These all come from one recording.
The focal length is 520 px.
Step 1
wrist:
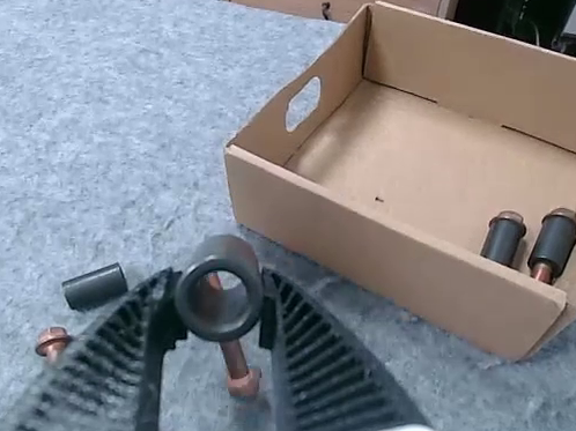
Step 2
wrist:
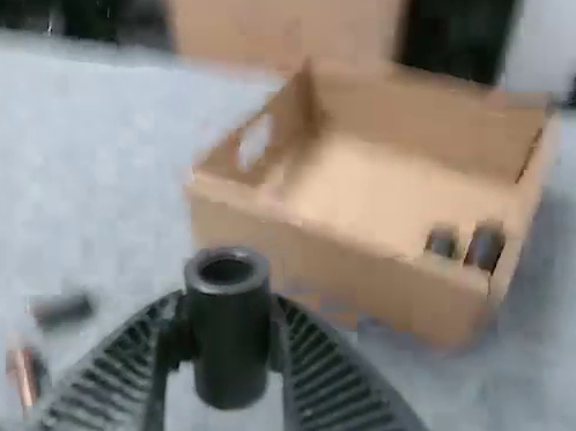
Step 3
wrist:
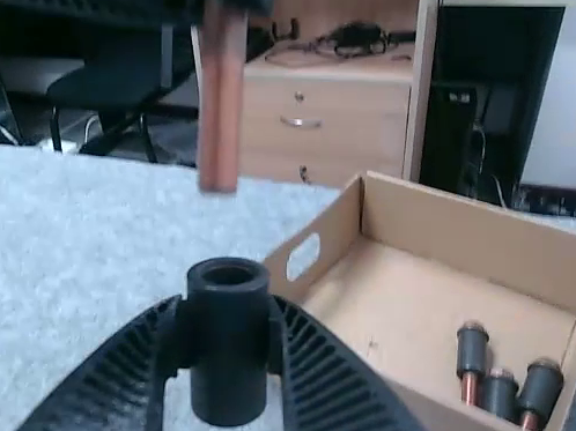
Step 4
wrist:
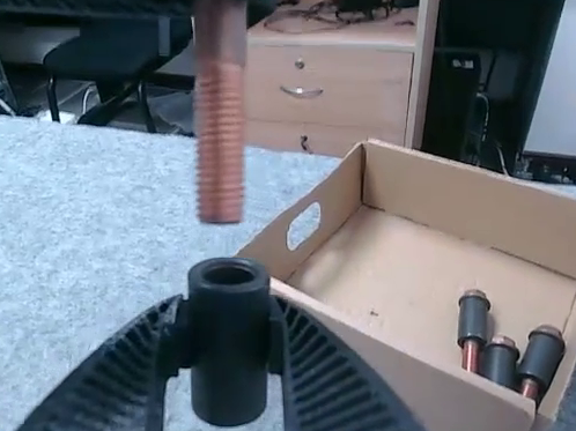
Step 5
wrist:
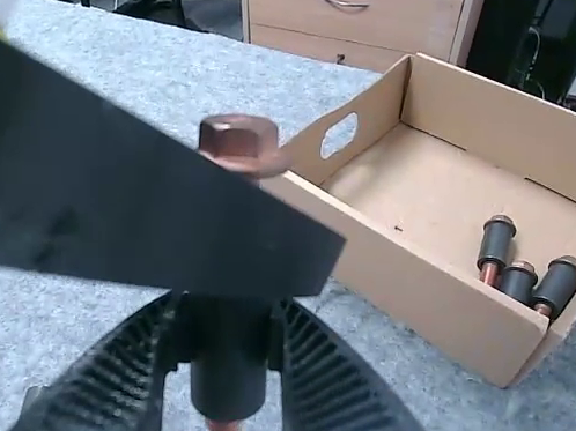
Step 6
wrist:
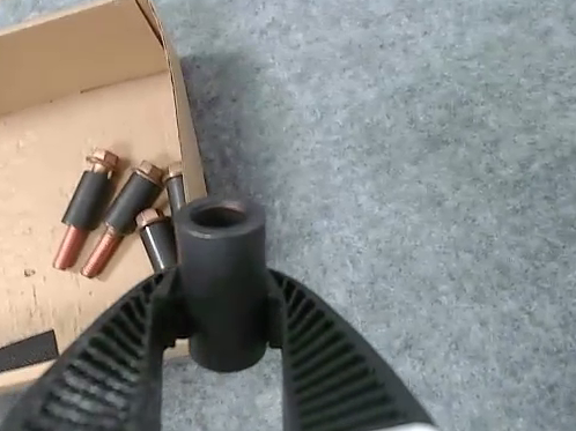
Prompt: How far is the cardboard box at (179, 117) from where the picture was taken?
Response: 10.6 inches

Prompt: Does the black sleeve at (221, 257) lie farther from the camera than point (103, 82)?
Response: no

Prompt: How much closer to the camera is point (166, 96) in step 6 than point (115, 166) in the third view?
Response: 10.3 inches

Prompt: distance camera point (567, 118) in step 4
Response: 55.0 inches

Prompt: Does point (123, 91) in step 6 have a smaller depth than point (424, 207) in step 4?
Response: yes

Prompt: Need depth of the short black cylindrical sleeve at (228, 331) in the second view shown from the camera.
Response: 4.7 inches

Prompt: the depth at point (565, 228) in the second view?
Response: 14.3 inches

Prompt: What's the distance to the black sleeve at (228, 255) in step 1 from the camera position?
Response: 4.8 inches

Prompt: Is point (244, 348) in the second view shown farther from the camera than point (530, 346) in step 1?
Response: no

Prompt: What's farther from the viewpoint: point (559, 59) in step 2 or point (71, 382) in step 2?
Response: point (559, 59) in step 2

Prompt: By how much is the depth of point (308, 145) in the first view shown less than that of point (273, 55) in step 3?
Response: 34.5 inches

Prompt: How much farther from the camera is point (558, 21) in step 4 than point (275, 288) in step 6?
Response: 44.3 inches

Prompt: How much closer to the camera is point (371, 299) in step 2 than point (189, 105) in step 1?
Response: 4.6 inches

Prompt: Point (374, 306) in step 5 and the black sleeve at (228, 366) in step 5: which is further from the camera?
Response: point (374, 306) in step 5

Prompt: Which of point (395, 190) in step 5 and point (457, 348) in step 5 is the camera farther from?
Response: point (395, 190) in step 5

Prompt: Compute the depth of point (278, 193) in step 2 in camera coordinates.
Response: 15.4 inches

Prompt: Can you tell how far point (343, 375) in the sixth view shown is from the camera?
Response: 3.9 inches

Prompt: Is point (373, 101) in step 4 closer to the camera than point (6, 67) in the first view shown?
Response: no

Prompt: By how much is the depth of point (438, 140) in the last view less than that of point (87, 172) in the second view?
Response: 4.5 inches

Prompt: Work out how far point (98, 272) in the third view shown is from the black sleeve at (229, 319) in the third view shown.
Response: 14.0 inches

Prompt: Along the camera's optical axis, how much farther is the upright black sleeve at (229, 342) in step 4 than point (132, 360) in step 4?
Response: 0.8 inches

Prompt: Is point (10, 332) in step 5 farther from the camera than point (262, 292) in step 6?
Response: yes

